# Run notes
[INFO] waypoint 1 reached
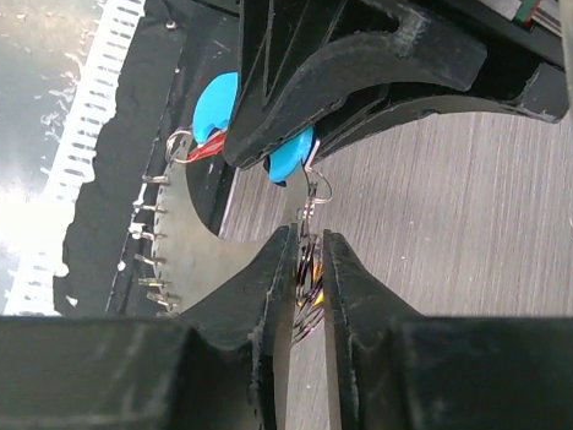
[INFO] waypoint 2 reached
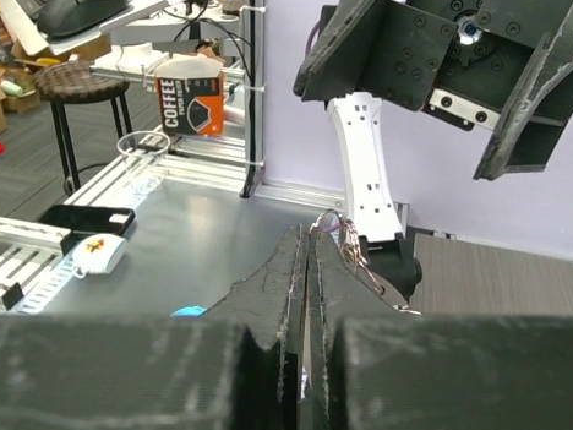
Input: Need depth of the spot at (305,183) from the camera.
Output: About 90.3 cm.
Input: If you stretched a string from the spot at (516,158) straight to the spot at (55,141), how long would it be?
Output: About 284.1 cm.
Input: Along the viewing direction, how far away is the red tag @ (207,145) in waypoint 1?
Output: About 24.7 cm.
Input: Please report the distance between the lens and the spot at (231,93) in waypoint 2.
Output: About 114.5 cm.
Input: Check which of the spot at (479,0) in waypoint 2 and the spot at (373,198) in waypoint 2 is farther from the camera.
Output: The spot at (373,198) in waypoint 2.
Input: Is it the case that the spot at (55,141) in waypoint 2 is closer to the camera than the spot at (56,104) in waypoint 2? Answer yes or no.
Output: No.
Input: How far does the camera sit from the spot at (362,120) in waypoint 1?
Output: About 15.2 cm.
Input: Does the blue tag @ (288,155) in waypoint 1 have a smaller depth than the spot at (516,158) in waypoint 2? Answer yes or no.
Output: Yes.
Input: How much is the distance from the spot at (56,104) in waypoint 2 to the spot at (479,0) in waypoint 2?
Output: About 179.5 cm.
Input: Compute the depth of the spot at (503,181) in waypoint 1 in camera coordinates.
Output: About 48.4 cm.
